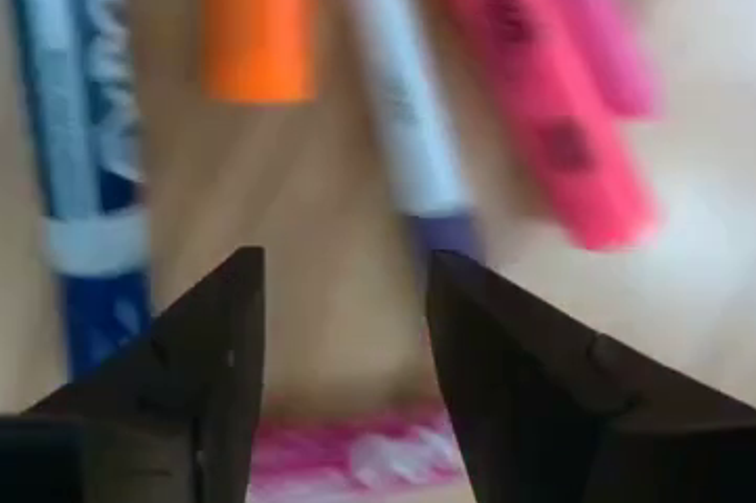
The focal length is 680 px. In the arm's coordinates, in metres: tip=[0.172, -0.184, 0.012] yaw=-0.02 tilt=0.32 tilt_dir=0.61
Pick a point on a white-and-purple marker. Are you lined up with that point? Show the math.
White-and-purple marker: at (401, 118)
Spot straight below the gripper: (305, 238)
Gap right in the picture ≈ 0.016 m
Gap up in the picture ≈ 0.024 m
Picture right, in the arm's axes = (cos(yaw), sin(yaw)) = (cos(-0.02), sin(-0.02)) = (1.000, -0.020)
Picture up, in the arm's axes = (-sin(yaw), cos(yaw)) = (0.020, 1.000)
Move = gap right × picture right + gap up × picture up = 0.016 × (1.000, -0.020) + 0.024 × (0.020, 1.000) = (0.016, 0.024) m
Goal = tip + move = (0.172, -0.184) + (0.016, 0.024) = (0.188, -0.160) m
Length of the move = √(0.016² + 0.024²) = 0.029 m
Lined up (within 0.02 m)? 0.029 ≥ 0.02, so no
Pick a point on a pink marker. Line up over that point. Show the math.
Pink marker: at (348, 455)
Spot straight below the gripper: (305, 238)
Gap right in the picture ≈ 0.006 m
Gap up in the picture ≈ -0.041 m
Picture right, in the arm's axes = (cos(yaw), sin(yaw)) = (cos(-0.02), sin(-0.02)) = (1.000, -0.020)
Picture up, in the arm's axes = (-sin(yaw), cos(yaw)) = (0.020, 1.000)
Move = gap right × picture right + gap up × picture up = 0.006 × (1.000, -0.020) + (-0.041) × (0.020, 1.000) = (0.005, -0.041) m
Goal = tip + move = (0.172, -0.184) + (0.005, -0.041) = (0.177, -0.225) m
Length of the move = √(0.005² + (-0.041)²) = 0.041 m
Lined up to begin with (within 0.02 m)? 0.041 ≥ 0.02, so no
